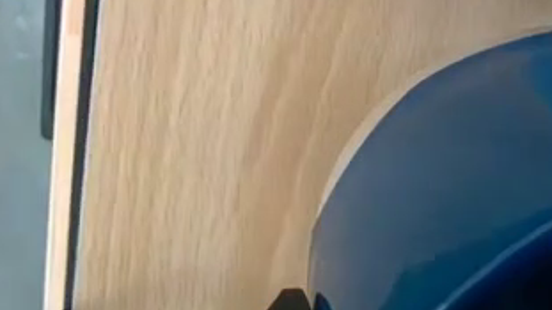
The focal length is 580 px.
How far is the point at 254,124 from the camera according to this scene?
0.567 ft

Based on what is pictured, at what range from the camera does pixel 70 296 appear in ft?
0.60

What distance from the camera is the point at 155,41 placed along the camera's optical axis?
17.6 centimetres

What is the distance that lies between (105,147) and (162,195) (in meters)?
0.02

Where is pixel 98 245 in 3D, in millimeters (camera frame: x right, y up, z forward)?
(-57, -29, 181)

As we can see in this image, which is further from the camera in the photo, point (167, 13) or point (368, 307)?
point (167, 13)

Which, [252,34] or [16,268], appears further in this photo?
[16,268]

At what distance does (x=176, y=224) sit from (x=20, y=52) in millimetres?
811

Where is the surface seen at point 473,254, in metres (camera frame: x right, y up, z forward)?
(0.022, -0.011, 0.064)

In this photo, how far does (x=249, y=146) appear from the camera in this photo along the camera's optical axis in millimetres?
173

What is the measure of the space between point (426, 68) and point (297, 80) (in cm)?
3.7

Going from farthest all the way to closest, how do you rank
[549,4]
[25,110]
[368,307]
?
[25,110], [549,4], [368,307]

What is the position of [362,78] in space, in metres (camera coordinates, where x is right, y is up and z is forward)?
(0.025, 0.021, 0.168)

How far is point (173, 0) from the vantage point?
17.5 cm

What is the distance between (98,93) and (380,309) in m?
0.13

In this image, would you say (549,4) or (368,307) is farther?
(549,4)

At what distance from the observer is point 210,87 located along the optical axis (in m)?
0.17

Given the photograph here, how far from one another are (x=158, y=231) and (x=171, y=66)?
1.99 inches

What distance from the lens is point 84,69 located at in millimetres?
180

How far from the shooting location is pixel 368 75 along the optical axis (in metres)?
0.17

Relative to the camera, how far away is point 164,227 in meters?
0.18

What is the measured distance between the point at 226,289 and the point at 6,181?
837 mm

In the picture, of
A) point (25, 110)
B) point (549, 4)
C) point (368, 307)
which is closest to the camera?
point (368, 307)
